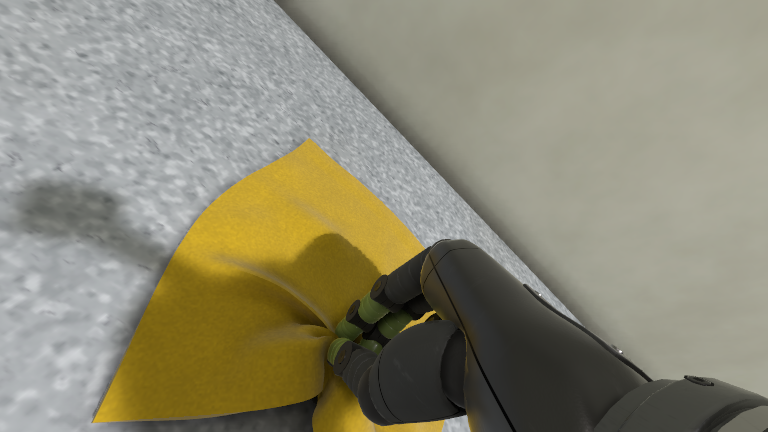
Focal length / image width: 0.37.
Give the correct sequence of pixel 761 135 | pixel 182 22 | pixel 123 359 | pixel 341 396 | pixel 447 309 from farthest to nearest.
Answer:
1. pixel 761 135
2. pixel 182 22
3. pixel 341 396
4. pixel 123 359
5. pixel 447 309

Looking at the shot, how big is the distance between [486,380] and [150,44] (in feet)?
0.964

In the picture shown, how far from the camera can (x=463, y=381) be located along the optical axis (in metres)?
0.085

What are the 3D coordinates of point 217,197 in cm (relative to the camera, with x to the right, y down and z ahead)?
(-10.7, -1.2, 19.6)

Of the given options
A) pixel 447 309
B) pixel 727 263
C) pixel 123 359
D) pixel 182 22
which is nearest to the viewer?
pixel 447 309

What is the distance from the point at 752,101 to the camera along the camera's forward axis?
285 mm

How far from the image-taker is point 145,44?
0.715 feet

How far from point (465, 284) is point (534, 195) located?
13.83 inches

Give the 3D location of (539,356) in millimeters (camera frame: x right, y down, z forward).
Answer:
(36, 32, 70)

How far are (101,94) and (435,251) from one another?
0.708 ft

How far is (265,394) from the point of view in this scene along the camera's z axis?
14.3 cm

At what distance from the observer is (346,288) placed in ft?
0.724

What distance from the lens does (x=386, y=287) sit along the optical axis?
16.3 centimetres

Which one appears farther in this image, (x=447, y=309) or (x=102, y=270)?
(x=102, y=270)

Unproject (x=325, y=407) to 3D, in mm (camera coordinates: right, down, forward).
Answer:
(-30, 99, 158)

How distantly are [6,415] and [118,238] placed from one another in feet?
0.244

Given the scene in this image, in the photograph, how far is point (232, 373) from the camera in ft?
0.482

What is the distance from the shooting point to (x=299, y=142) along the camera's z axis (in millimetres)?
270

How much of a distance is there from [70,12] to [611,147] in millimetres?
485

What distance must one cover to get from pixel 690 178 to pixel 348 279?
39.1 centimetres

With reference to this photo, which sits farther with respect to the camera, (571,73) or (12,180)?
(571,73)

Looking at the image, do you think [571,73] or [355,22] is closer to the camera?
[571,73]

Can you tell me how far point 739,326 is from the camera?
41.2cm
